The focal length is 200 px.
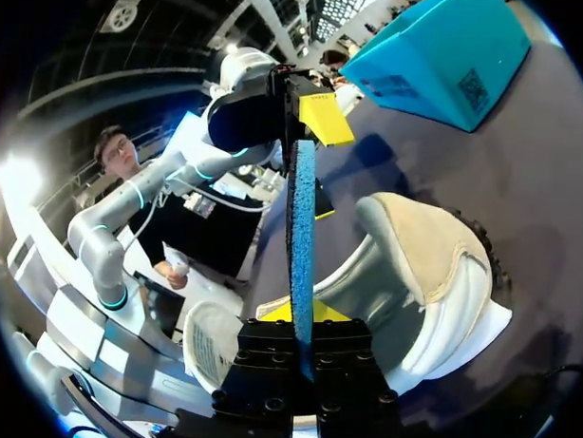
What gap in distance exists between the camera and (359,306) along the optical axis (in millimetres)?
128

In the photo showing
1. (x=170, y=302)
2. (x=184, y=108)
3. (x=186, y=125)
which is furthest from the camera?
(x=184, y=108)

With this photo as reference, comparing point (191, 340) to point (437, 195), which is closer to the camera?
point (191, 340)

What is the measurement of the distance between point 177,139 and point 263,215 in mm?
1357

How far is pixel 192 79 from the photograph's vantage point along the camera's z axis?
4.668 m

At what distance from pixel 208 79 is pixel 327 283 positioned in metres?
7.672

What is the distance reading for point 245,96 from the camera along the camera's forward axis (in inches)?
7.20

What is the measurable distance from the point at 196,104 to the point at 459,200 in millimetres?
7163

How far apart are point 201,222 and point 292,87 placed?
80.2 centimetres

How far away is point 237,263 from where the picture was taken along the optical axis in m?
0.858

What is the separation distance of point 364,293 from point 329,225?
0.239 m

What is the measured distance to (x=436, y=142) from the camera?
20.4 cm

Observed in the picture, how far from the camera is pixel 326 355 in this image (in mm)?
64

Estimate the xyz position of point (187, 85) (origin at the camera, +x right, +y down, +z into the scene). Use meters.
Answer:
(-3.386, -4.238, 4.694)

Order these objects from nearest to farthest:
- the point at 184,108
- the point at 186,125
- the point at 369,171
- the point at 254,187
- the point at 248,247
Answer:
1. the point at 369,171
2. the point at 248,247
3. the point at 186,125
4. the point at 254,187
5. the point at 184,108

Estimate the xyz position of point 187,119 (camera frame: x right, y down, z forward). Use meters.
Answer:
(-1.010, -0.958, 1.562)

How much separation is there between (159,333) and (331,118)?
0.826 meters

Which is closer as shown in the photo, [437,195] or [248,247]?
[437,195]

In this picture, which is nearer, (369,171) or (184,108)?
(369,171)

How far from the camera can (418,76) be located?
153 mm

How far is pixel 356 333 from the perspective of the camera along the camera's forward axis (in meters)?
0.071

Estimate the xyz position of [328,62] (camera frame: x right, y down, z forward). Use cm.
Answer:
(30.5, -146.6, 141.8)

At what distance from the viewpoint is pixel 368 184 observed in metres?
0.310
